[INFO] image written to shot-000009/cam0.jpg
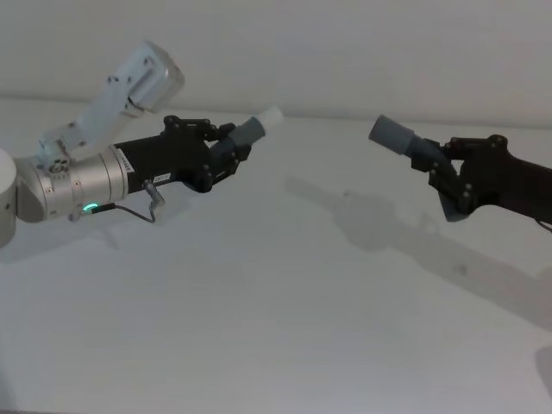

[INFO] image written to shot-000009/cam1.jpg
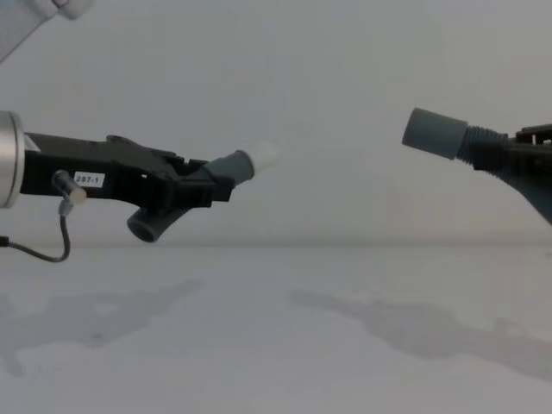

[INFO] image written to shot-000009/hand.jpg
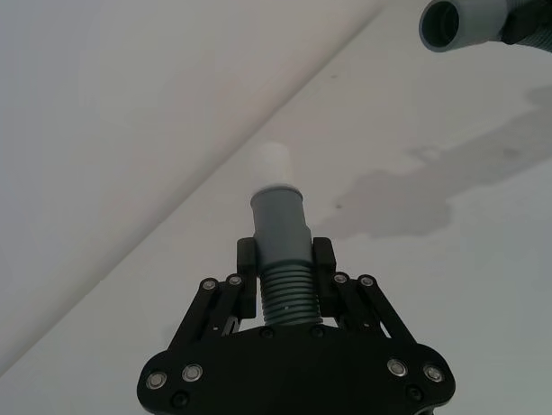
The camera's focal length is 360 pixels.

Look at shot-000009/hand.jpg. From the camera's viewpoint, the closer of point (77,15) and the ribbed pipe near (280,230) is the ribbed pipe near (280,230).
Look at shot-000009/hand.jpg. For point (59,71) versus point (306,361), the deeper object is point (59,71).
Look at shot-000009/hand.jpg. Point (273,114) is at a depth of 51.4 cm.
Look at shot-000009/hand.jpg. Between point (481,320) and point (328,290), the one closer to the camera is point (328,290).
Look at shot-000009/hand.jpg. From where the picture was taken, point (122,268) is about 34.3 cm away.
